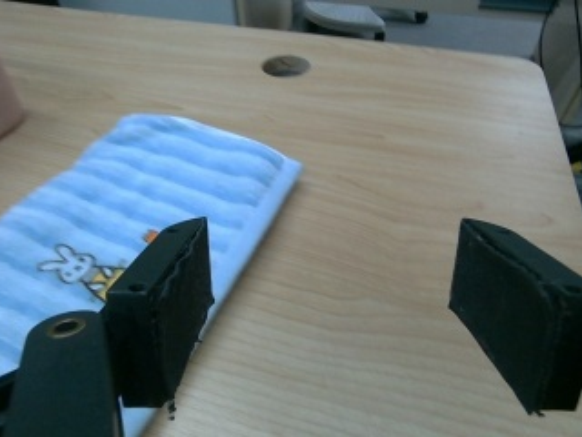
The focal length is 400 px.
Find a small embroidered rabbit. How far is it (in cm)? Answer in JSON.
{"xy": [77, 268], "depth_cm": 20.7}
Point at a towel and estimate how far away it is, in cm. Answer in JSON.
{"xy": [171, 170], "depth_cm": 25.9}
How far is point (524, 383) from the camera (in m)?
0.072
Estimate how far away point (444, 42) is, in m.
1.740
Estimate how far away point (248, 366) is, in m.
0.185
